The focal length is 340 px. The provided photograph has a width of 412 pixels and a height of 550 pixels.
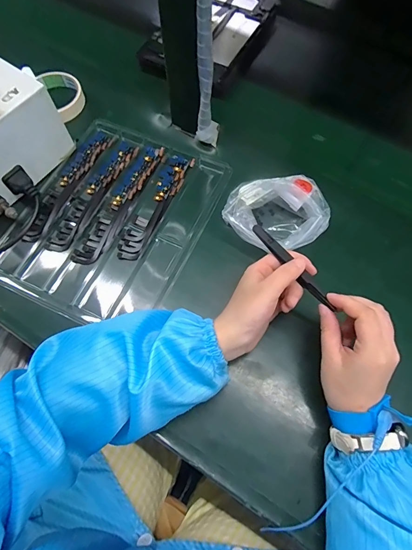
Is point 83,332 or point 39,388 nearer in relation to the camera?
point 39,388

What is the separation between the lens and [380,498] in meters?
0.271

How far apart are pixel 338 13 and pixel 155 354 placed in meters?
0.912

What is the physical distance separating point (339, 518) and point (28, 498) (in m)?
0.258

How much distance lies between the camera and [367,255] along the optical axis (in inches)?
17.55

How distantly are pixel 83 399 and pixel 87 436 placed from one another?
0.045m

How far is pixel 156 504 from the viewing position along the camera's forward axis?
51.7cm

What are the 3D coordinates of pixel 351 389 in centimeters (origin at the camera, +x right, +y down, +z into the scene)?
(12.7, 10.0, 29.7)

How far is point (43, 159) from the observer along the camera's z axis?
449 millimetres

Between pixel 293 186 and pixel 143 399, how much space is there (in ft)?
0.939

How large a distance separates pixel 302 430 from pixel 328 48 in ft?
2.988

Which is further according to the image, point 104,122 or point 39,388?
point 104,122

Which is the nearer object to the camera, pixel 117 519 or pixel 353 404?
pixel 353 404

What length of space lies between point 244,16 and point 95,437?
0.671 metres

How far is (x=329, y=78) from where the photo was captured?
2.966ft

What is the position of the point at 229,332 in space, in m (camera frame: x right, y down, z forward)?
(0.023, 0.054, 0.320)

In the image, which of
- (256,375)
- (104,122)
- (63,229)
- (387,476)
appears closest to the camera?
(387,476)

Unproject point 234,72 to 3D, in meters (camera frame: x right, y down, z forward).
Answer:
(0.045, -0.318, 0.531)

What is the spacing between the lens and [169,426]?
34.6cm

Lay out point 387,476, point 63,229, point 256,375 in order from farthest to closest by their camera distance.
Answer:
point 63,229 > point 256,375 > point 387,476

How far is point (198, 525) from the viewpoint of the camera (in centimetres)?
50.7

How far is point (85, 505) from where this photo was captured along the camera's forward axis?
450 mm

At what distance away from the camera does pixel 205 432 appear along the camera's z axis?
1.139ft
